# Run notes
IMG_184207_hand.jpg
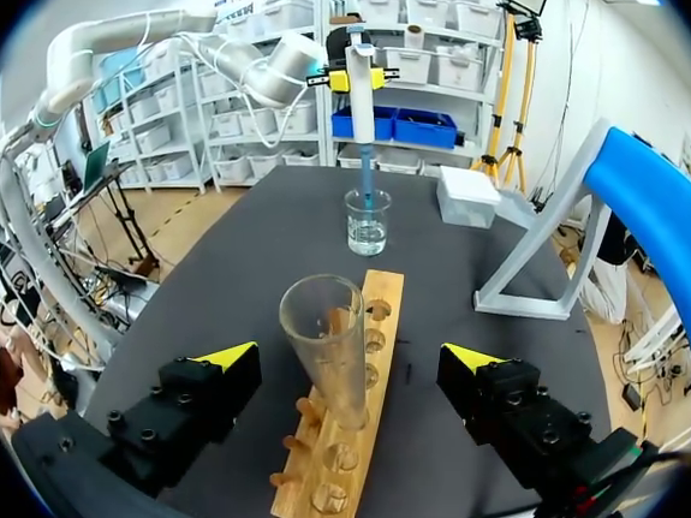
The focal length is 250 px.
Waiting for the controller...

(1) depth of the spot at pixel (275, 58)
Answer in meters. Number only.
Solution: 0.37
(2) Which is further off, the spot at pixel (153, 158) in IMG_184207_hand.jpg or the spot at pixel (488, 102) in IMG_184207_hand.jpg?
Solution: spot at pixel (153, 158) in IMG_184207_hand.jpg
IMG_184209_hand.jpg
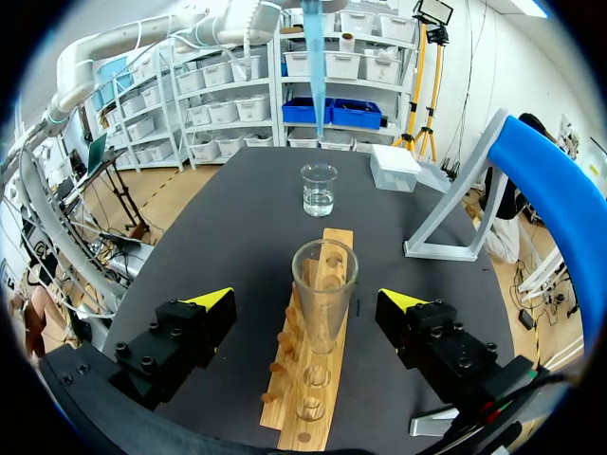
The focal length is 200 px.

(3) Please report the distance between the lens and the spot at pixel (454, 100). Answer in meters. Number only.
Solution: 1.46
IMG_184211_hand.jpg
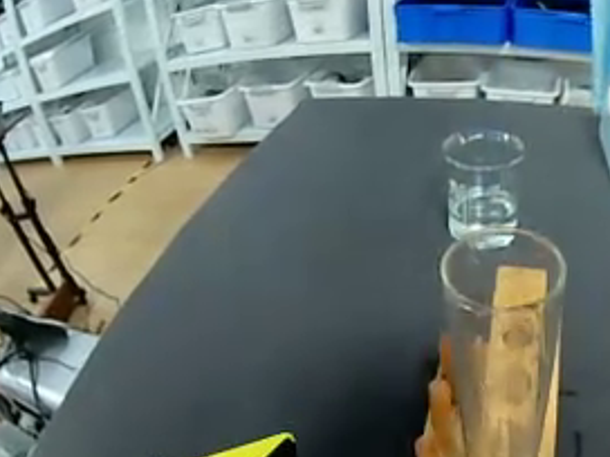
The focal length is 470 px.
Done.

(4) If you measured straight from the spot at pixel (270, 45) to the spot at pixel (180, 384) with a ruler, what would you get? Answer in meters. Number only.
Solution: 1.90
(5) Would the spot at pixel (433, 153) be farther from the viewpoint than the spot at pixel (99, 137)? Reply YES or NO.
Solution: NO.
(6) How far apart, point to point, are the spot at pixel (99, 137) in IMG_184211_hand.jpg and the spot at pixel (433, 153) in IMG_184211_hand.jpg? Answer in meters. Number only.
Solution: 2.89
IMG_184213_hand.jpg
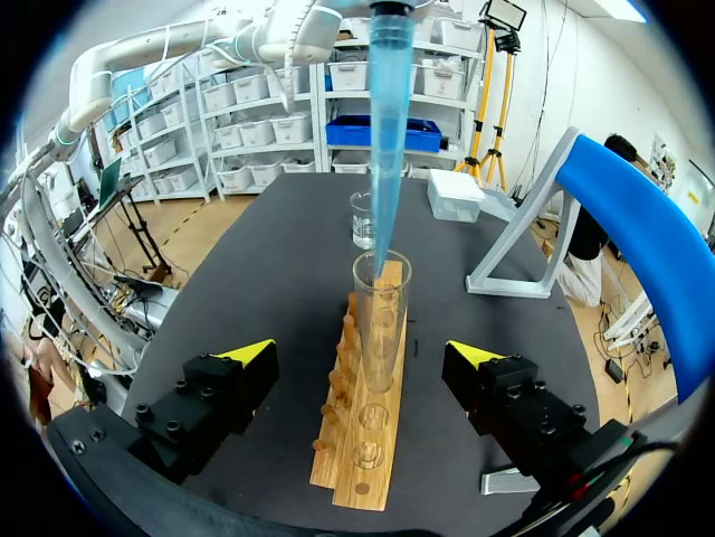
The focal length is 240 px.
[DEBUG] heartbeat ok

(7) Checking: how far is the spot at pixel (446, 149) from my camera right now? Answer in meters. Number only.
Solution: 1.62
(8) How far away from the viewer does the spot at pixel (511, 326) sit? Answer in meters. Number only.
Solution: 0.28
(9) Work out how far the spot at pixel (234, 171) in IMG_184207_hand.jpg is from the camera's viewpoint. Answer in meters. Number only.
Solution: 2.01
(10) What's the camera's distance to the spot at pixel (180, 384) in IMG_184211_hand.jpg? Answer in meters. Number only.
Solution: 0.34
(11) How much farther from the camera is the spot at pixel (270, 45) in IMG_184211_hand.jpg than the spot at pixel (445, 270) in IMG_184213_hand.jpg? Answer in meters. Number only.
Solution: 1.63
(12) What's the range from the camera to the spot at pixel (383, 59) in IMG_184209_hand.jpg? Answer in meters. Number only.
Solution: 1.07
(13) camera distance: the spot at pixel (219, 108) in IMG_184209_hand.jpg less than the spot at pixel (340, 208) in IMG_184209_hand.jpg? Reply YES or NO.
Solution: NO.
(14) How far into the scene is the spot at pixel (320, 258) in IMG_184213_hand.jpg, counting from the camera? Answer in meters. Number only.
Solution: 0.39
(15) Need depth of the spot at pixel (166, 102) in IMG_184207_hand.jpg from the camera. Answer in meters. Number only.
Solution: 1.64
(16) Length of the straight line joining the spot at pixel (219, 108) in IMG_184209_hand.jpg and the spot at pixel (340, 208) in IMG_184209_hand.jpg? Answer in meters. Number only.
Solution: 1.87
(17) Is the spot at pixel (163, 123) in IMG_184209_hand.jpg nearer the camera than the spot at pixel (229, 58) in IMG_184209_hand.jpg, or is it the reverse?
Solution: spot at pixel (229, 58) in IMG_184209_hand.jpg
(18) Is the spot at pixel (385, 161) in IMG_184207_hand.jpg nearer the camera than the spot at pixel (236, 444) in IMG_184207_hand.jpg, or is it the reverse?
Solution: spot at pixel (236, 444) in IMG_184207_hand.jpg
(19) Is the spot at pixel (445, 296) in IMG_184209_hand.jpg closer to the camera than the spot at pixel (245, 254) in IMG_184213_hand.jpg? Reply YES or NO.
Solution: YES.
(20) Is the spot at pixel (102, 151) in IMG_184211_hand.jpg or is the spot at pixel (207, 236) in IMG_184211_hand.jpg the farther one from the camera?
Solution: spot at pixel (102, 151) in IMG_184211_hand.jpg
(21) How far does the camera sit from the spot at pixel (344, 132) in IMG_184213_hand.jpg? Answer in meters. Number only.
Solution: 1.56
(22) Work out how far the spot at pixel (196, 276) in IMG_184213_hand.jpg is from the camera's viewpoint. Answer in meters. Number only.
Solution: 0.35
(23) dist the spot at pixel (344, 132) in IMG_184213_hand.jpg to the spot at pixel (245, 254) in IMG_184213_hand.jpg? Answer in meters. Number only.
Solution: 1.49
